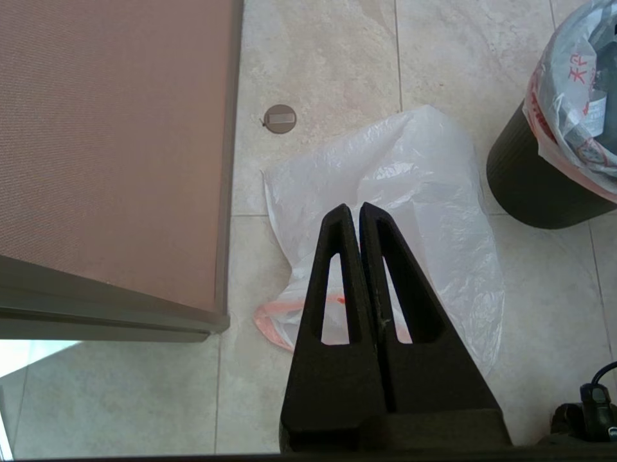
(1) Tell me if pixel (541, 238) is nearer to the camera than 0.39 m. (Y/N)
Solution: N
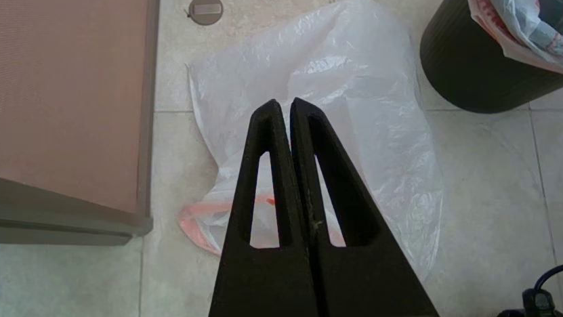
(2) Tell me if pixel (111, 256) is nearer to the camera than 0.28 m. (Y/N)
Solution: N
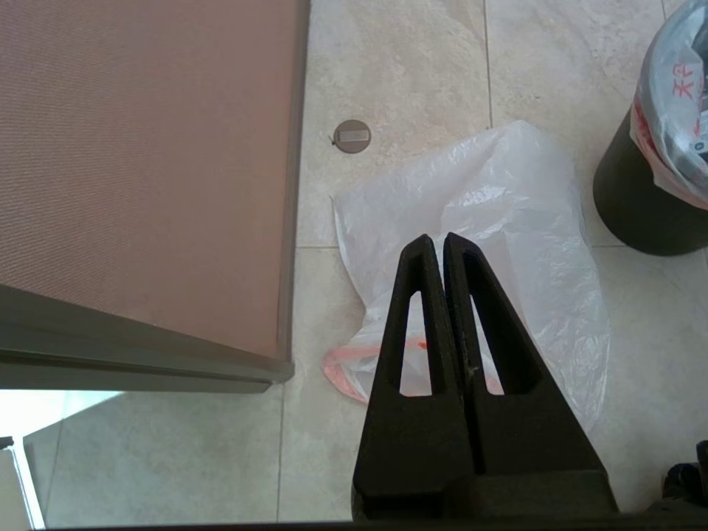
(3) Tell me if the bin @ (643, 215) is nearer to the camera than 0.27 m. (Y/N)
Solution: N
